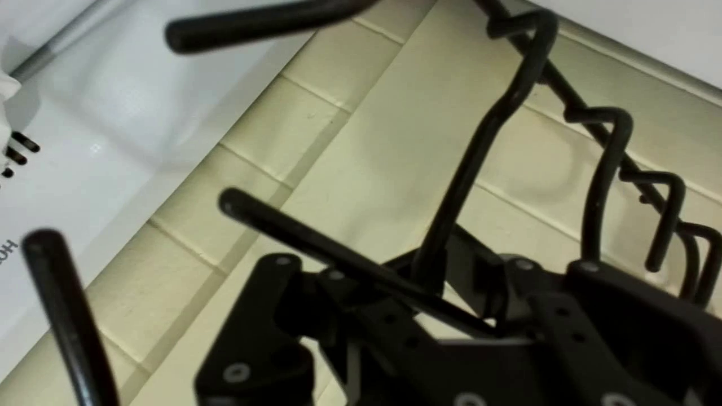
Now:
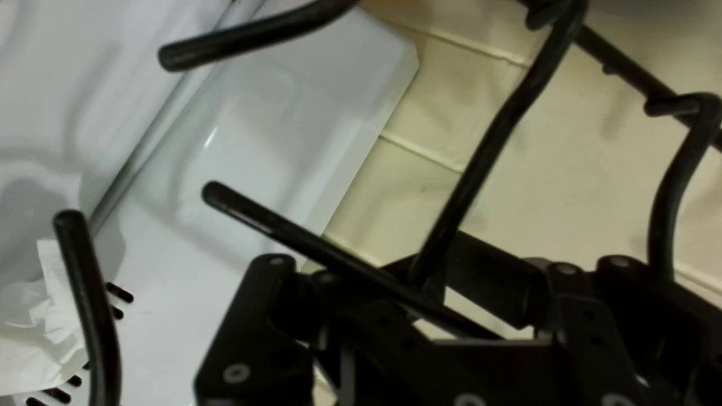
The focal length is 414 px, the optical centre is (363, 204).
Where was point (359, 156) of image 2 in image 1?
[261, 81]
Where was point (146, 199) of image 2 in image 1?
[65, 73]
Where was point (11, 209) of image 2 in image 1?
out of view
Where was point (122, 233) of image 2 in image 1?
[37, 95]
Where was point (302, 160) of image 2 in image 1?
[213, 69]
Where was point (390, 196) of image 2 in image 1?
[282, 119]
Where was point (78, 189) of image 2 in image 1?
[4, 45]
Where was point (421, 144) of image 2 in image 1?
[311, 84]
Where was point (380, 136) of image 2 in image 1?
[279, 75]
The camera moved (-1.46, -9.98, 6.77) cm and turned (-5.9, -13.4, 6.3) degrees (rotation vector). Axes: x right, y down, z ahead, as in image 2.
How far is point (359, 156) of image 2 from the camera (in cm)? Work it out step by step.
Same point in image 1: (261, 81)
Lens distortion: small
Corrected for the turn = (261, 81) rotated by (5.9, 13.4, -6.3) degrees = (343, 45)
Shift in y = 45 - 156 = -111 px
Pixels from centre = 45 - 204 = -159 px
Depth = (focal length * move down - pixels from centre * move ahead) / shift = (414 * (-9.98) - (-159) * 6.77) / (-111) = (-4131.72 - (-1076.43)) / (-111) = -3055.29 / (-111) = 27.5 cm
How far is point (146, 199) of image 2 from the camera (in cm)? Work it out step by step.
Same point in image 1: (65, 73)
Lens distortion: small
Corrected for the turn = (65, 73) rotated by (5.9, 13.4, -6.3) degrees = (173, 71)
Shift in y = 71 - 199 = -128 px
Pixels from centre = 71 - 204 = -133 px
Depth = (focal length * move down - pixels from centre * move ahead) / shift = (414 * (-9.98) - (-133) * 6.77) / (-128) = (-4131.72 - (-900.41)) / (-128) = -3231.31 / (-128) = 25.2 cm
